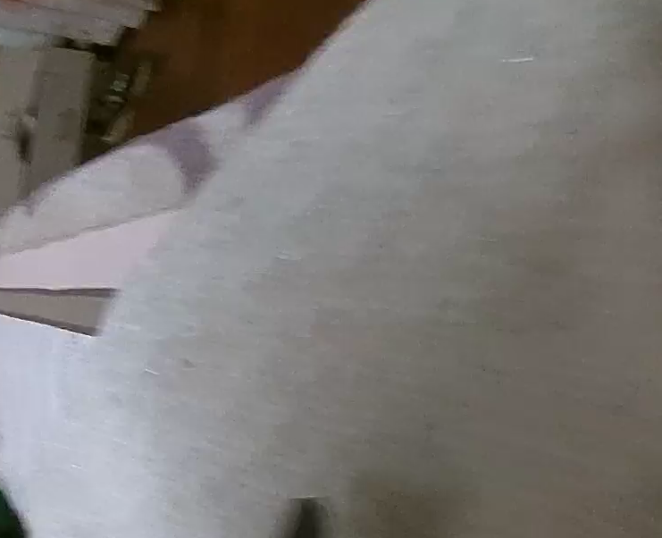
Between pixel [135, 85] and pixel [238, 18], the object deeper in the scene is pixel [135, 85].
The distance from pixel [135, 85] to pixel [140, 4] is 11.1 inches.
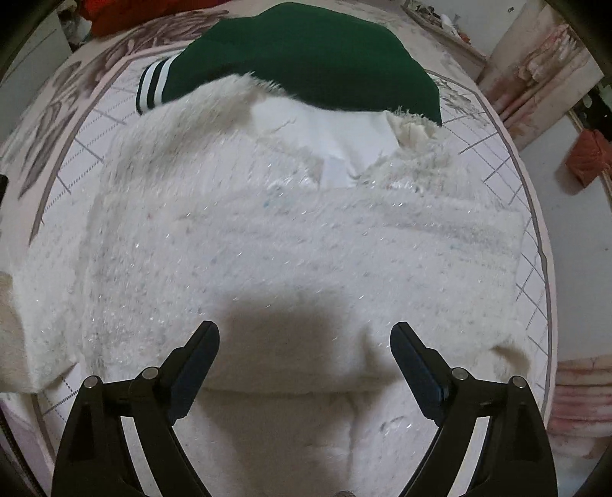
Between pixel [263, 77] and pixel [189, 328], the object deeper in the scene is pixel [263, 77].
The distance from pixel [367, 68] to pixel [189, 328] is 12.6 inches.
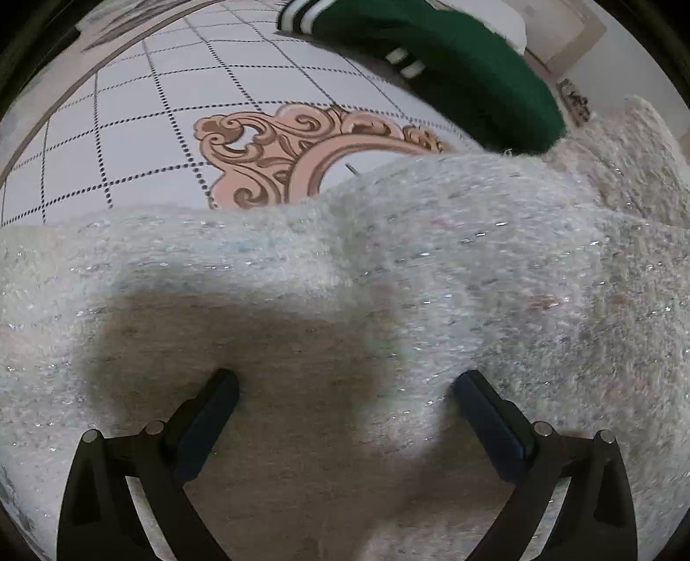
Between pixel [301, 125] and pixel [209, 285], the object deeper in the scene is pixel [301, 125].
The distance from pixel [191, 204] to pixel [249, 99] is 4.0 inches.
